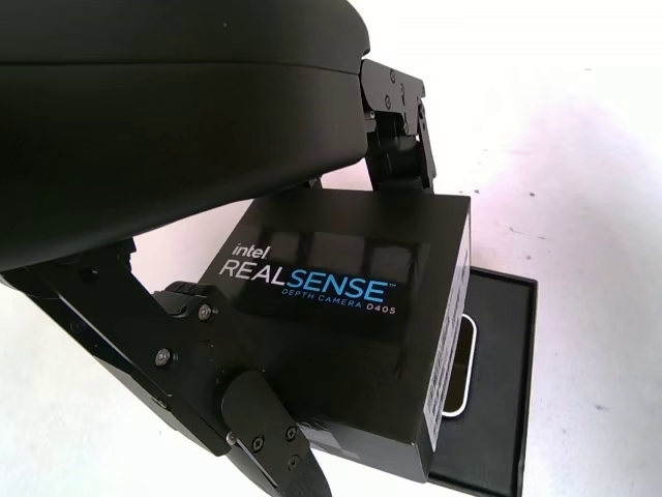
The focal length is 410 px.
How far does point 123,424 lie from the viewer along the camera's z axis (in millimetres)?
211

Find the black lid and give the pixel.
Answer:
(348, 312)

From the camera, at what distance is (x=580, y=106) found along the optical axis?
28.5cm

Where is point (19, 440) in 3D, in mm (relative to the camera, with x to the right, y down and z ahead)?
(-164, 103, 212)

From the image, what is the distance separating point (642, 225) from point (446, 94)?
0.155 meters

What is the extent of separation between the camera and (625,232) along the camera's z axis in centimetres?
23.2

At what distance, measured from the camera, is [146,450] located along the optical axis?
7.98 inches

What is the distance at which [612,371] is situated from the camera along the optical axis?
0.195m

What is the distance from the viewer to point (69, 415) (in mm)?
216

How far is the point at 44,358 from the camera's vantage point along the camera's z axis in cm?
23.3

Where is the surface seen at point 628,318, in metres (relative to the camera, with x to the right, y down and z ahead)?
(0.153, 0.038, 0.206)

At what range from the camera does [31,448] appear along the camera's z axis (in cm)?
21.0

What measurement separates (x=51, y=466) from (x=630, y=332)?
30.1cm
